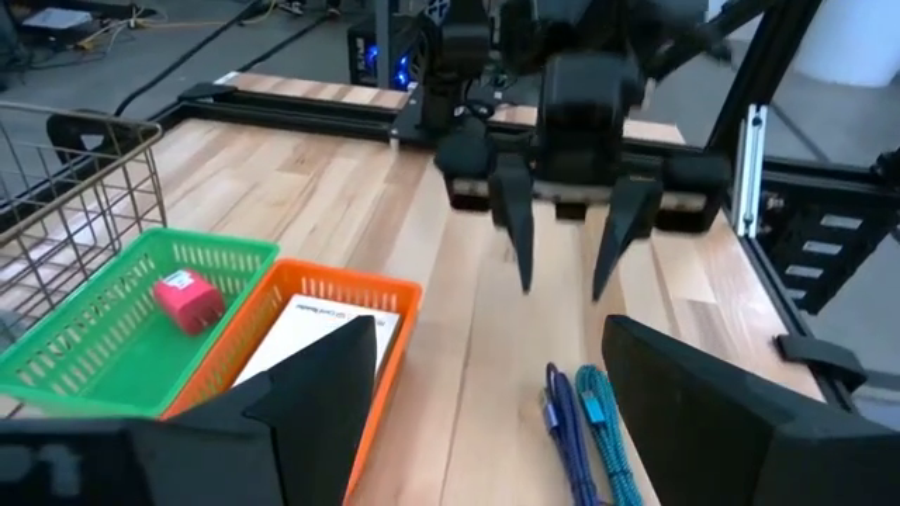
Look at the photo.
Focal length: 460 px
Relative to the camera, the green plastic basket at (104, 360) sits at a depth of 32 cm.
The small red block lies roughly 31 cm from the fingertips.
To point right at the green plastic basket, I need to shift 26 cm to the left and 12 cm down.
